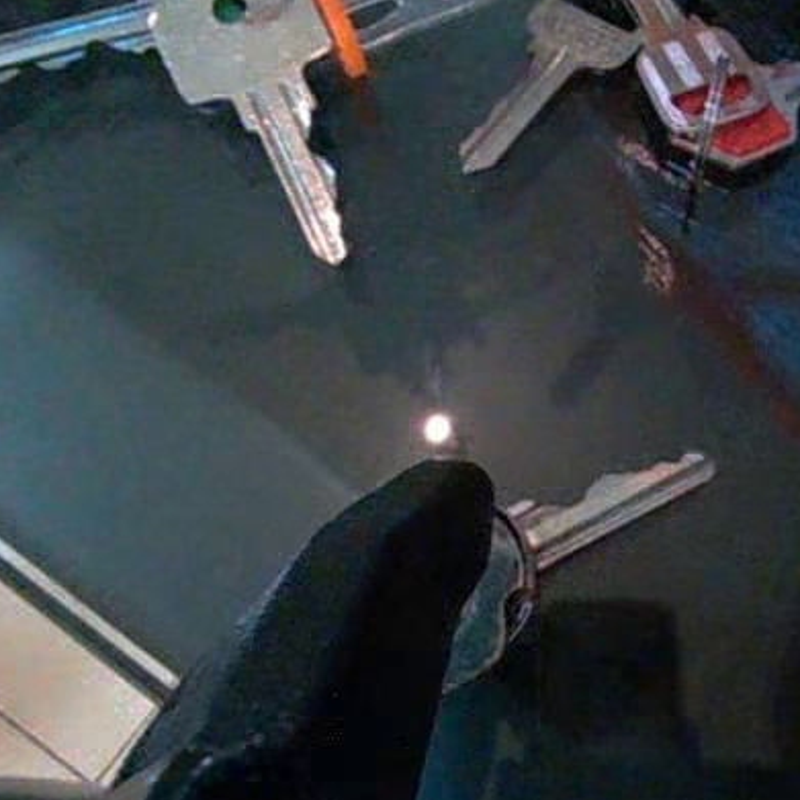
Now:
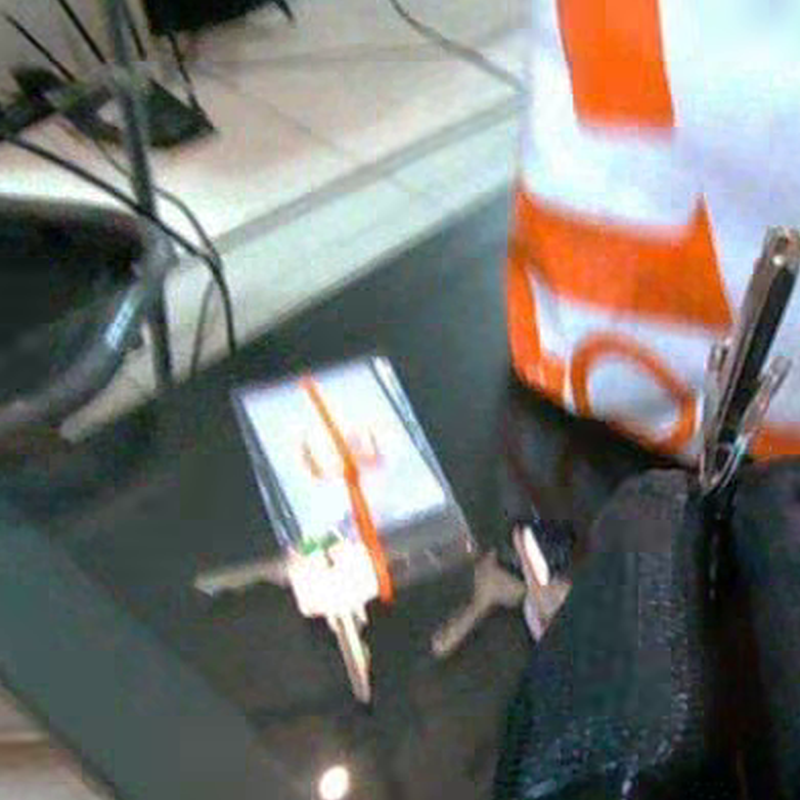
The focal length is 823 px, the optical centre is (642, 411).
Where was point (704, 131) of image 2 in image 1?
out of view
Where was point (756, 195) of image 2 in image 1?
out of view
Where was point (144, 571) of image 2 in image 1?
out of view
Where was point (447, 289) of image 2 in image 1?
out of view
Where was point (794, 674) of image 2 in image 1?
on the gripper
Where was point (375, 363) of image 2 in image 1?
out of view
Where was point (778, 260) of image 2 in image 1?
moved
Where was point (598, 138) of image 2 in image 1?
out of view
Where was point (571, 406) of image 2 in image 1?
out of view
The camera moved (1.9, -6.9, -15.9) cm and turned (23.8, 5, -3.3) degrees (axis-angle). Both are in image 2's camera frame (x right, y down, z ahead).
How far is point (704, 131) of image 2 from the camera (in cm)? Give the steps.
In image 1: out of view, so can't triangulate
Depth ≈ 24.4 cm
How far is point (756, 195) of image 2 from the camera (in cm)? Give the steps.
In image 1: out of view, so can't triangulate
Depth ≈ 24.2 cm
